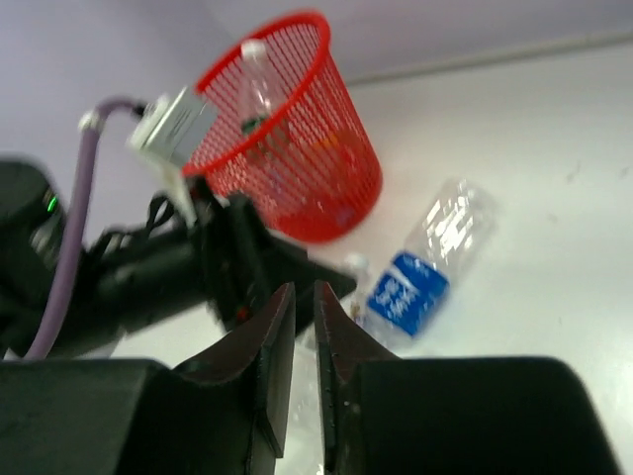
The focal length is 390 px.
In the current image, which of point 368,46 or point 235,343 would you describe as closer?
point 235,343

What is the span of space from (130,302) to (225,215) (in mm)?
73

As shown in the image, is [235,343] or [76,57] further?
[76,57]

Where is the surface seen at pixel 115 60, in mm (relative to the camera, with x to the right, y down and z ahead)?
(-355, -314, 676)

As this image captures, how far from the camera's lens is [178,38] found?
2.449ft

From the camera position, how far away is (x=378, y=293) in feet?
1.27

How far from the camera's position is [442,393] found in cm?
3.2

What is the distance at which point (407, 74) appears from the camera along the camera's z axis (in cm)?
64.6

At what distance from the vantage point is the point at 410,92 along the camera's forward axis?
2.031 feet

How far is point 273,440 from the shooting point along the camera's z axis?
0.09m

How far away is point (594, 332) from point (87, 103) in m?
0.77

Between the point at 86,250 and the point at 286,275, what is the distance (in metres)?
0.11

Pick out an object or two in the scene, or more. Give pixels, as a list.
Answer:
- red mesh bin (298, 149)

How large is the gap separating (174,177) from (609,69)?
49.4cm

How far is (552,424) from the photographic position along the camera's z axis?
3.0 centimetres

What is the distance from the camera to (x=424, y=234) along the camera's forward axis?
46.2 cm

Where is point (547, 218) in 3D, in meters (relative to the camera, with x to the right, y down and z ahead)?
(0.231, -0.022, 0.392)

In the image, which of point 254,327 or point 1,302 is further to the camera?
point 1,302
